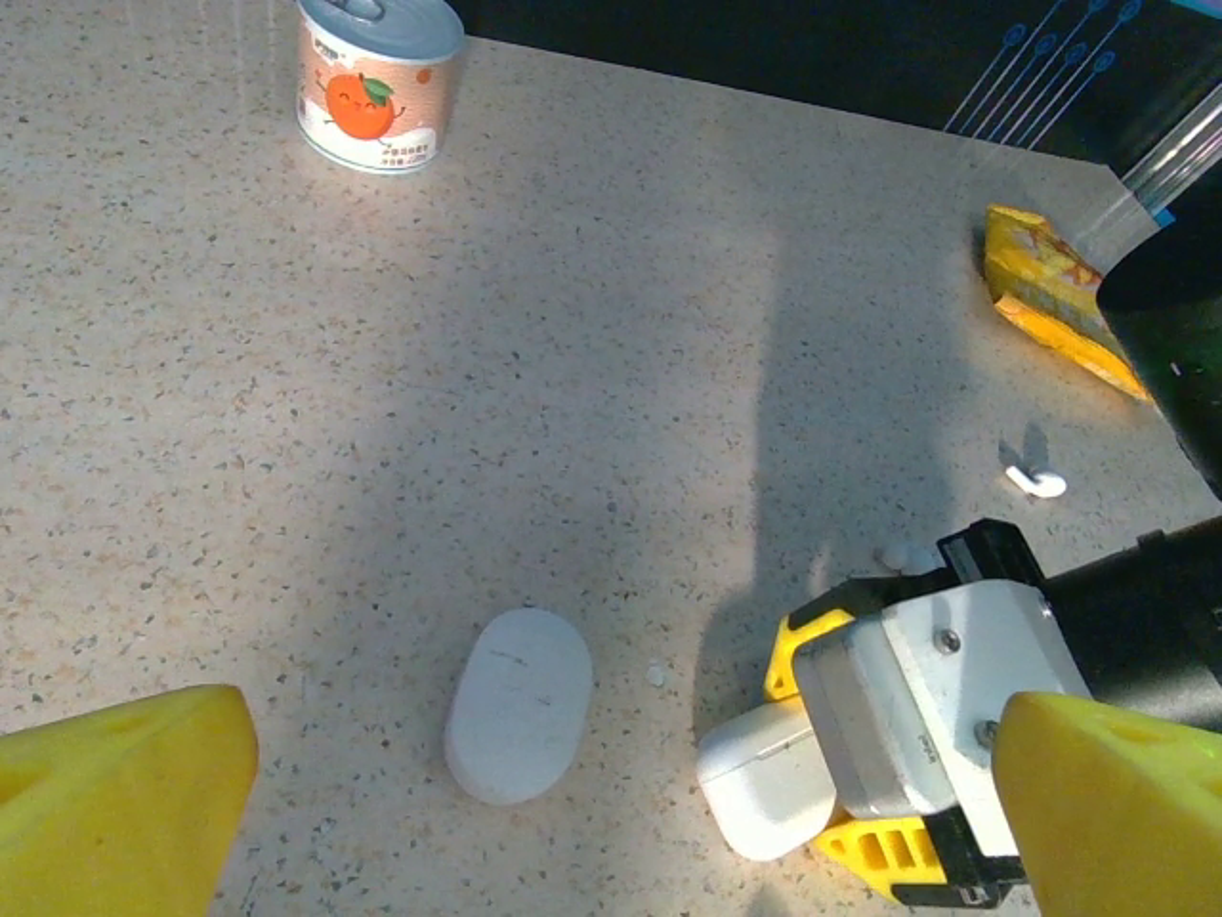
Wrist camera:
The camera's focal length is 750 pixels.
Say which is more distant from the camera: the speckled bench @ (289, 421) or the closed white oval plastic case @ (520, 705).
The speckled bench is more distant.
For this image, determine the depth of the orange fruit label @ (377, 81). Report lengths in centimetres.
Roughly 33.5 cm.
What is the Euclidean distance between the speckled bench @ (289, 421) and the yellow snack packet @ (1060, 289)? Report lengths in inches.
My estimate is 20.1 in.
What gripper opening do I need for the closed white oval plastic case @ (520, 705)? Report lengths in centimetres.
My estimate is 4.2 cm.
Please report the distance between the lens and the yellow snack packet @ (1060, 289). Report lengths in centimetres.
52.0 cm from the camera.
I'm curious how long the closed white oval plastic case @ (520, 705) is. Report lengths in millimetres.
Around 60 mm, longest side.
